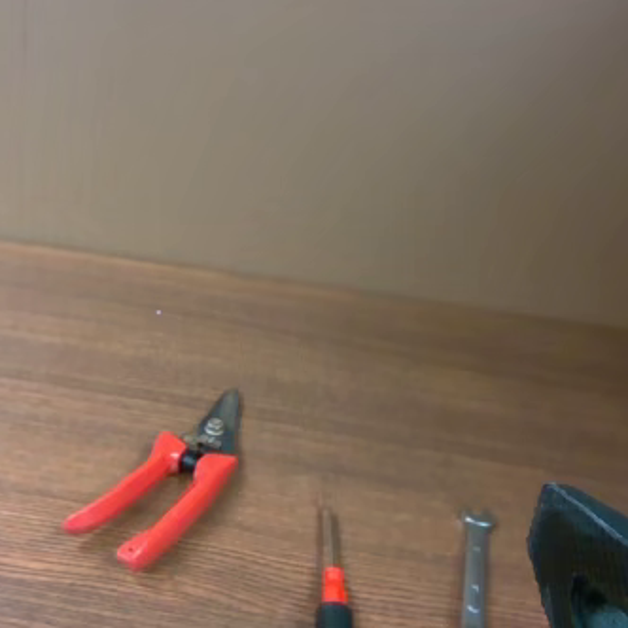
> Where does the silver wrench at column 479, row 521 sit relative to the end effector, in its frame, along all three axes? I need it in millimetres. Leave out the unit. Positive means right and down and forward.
[145, 207, 202]
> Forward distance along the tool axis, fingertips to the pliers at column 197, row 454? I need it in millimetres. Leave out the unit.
221
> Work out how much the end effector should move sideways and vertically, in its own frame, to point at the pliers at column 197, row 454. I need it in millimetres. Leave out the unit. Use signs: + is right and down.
[-23, 174]
